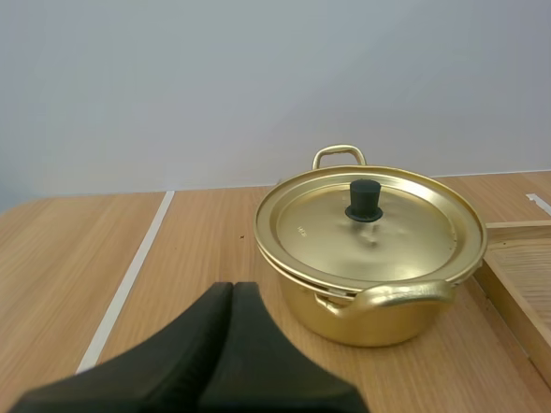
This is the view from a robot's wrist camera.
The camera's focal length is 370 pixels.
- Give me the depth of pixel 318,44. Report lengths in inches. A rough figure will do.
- Around 16in.
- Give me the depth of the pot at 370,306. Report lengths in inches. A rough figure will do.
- Around 8in.
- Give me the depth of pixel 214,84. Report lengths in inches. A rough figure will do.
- Around 17in.
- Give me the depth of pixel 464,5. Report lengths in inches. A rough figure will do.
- Around 15in.
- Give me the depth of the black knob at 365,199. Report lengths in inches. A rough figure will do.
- Around 10in.
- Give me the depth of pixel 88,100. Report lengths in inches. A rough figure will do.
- Around 17in.
